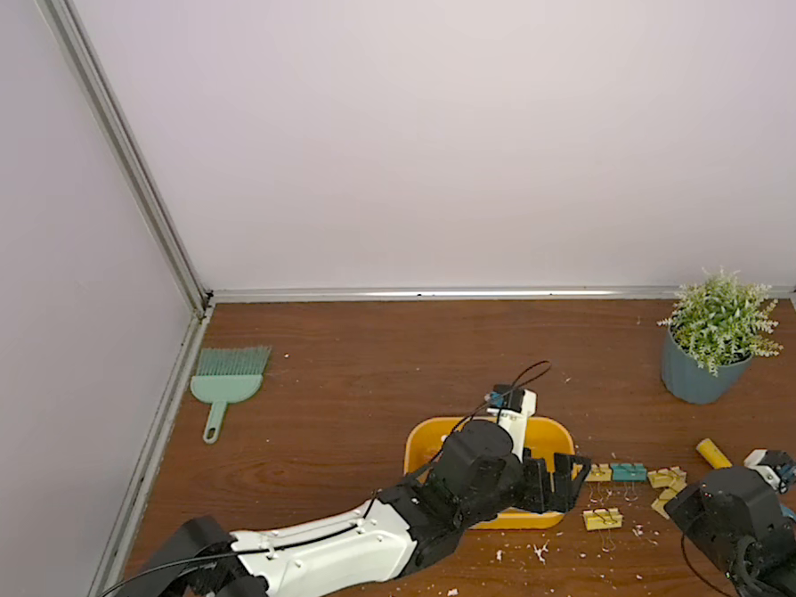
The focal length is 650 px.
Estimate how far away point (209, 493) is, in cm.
99.0
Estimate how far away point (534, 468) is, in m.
0.736
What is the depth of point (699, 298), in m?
0.988
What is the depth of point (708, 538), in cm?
69.9
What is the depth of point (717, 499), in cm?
62.5
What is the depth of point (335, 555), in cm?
53.6
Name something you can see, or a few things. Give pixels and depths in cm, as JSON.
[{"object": "potted green plant", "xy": [720, 320], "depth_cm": 96.1}, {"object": "green plastic dustpan brush", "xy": [224, 377], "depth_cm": 112.2}]
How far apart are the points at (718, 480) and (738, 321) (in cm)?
38.5
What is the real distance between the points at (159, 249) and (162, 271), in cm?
5.2
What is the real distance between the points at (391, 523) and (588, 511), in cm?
42.5
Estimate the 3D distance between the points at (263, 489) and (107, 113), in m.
0.608
